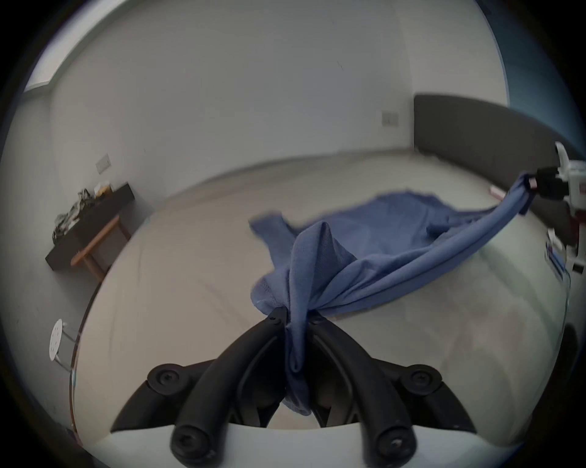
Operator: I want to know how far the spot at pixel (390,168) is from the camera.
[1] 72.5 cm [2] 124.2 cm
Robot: [1] 72.5 cm
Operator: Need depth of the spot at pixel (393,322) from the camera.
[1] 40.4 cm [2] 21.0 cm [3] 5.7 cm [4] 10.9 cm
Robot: [2] 21.0 cm
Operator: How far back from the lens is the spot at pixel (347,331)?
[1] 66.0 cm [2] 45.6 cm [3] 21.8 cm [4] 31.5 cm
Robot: [3] 21.8 cm
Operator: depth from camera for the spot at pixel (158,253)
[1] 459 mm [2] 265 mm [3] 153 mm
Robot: [1] 459 mm
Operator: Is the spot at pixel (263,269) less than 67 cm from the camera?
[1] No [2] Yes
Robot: [2] Yes
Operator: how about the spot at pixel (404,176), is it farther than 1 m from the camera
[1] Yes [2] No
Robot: [2] No
